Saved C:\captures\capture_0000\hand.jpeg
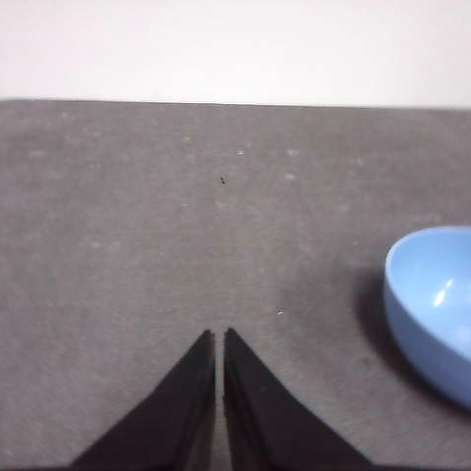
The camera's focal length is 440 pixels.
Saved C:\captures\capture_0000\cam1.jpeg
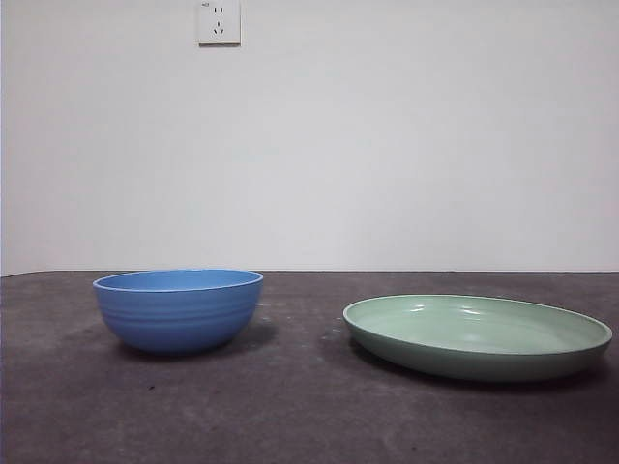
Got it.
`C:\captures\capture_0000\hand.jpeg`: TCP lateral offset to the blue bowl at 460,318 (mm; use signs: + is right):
159
